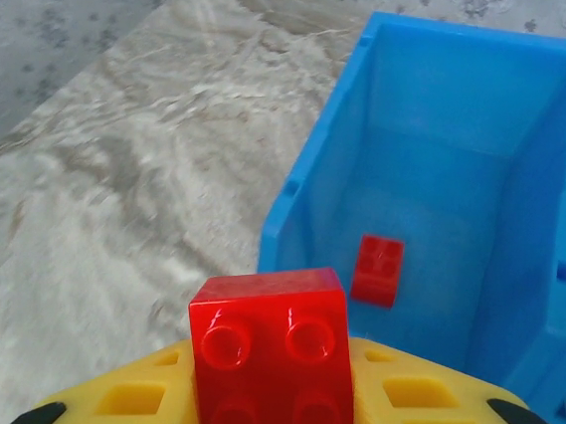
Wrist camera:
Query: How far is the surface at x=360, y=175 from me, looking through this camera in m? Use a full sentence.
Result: Measured from the camera, the surface at x=360, y=175 is 0.355 m away.
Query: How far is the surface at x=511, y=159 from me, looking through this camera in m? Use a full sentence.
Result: Measured from the camera, the surface at x=511, y=159 is 0.340 m away.
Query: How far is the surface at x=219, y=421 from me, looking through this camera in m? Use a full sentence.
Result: Measured from the camera, the surface at x=219, y=421 is 0.074 m away.
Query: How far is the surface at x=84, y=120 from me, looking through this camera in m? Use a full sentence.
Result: Measured from the camera, the surface at x=84, y=120 is 0.436 m away.
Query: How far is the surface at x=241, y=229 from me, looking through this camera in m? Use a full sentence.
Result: Measured from the camera, the surface at x=241, y=229 is 0.344 m away.
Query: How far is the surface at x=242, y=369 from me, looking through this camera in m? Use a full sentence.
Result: Measured from the camera, the surface at x=242, y=369 is 0.075 m away.
